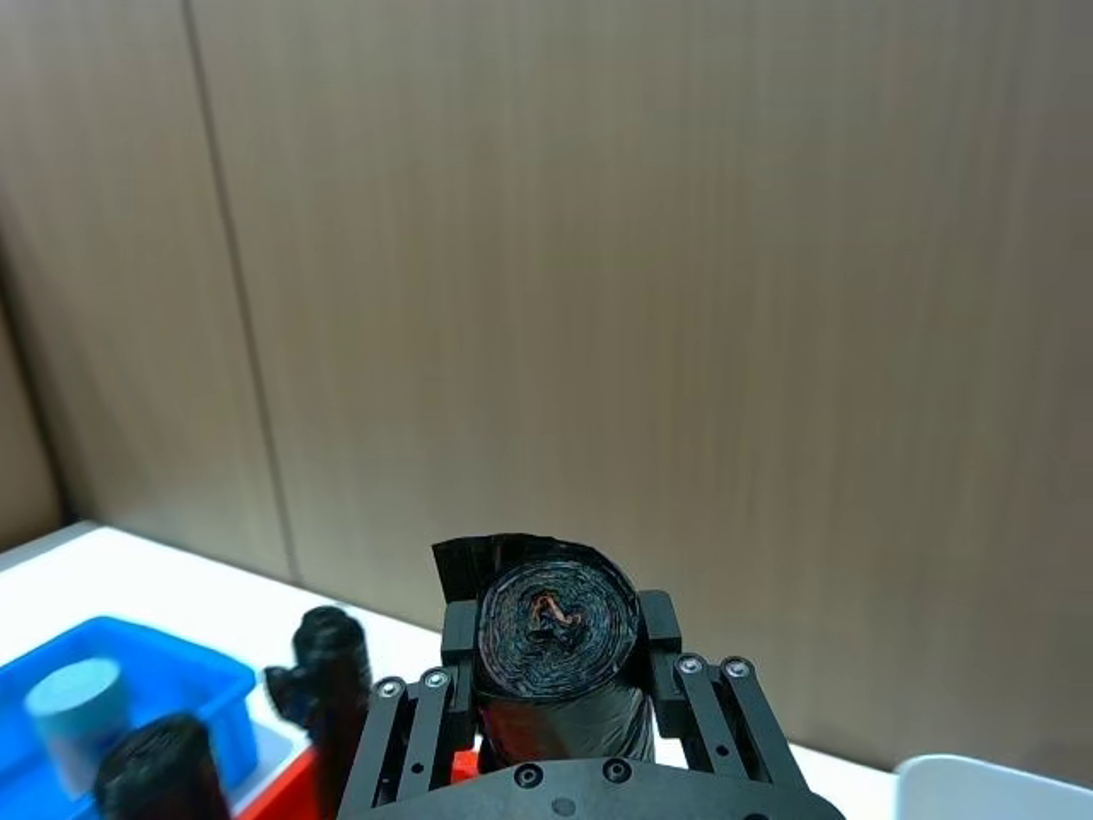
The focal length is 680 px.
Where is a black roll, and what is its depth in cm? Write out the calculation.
Location: (559, 696)
Edges: (477, 658), (637, 639)
Size in the image = sqrt((637 - 477)^2 + (658 - 639)^2) = 161 px
Physical size: about 3.4 cm
Depth = focal length * physical size / size in the image = 680 * 3.4 / 161 = 14.4 cm
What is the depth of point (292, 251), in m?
0.550
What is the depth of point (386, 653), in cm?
57.8
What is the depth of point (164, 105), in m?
0.569
